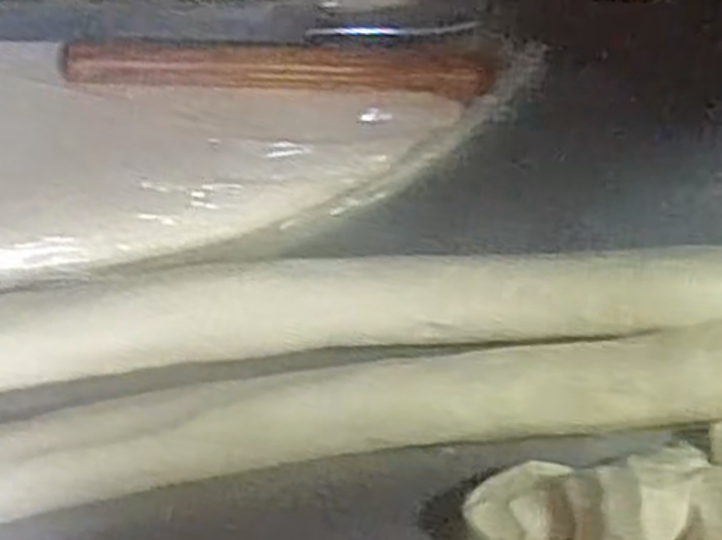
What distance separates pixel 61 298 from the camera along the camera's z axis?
697mm

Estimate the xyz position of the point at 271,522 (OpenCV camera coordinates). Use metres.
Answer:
(-0.056, 0.157, 0.649)

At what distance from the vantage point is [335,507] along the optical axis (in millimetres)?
649

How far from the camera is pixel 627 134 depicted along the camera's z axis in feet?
2.428

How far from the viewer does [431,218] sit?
2.450 feet

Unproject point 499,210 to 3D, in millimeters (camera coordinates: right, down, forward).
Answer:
(97, -42, 748)

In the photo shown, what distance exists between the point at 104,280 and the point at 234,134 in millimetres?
133

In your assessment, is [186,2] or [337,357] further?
[186,2]

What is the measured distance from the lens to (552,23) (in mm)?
732

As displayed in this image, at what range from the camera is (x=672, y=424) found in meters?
0.655

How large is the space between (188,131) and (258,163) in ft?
0.173

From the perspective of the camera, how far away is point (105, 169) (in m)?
0.698

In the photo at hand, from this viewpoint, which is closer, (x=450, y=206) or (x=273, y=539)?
(x=273, y=539)

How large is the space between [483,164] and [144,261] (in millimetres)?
247

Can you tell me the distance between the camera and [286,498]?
65.0 cm

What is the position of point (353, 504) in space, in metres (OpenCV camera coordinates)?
(-0.005, 0.145, 0.648)

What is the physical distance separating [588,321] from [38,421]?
0.353 meters

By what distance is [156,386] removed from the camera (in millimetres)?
659

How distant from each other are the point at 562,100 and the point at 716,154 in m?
0.113

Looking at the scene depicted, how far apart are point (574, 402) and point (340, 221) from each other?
0.205m
